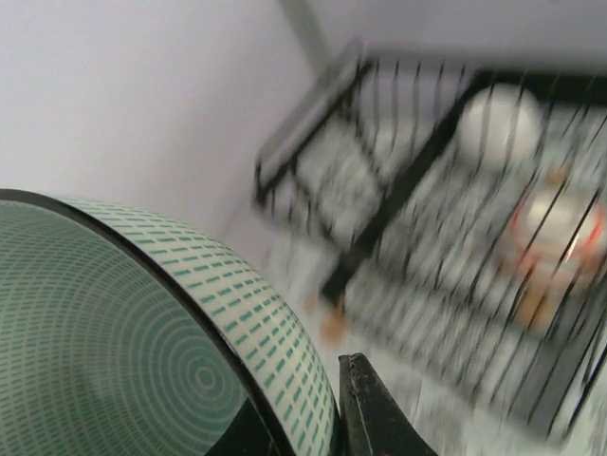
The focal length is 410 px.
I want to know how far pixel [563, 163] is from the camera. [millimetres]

526mm

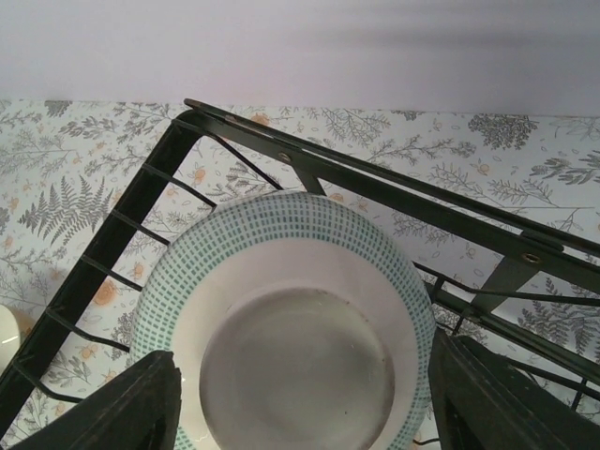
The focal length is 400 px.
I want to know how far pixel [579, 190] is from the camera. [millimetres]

348mm

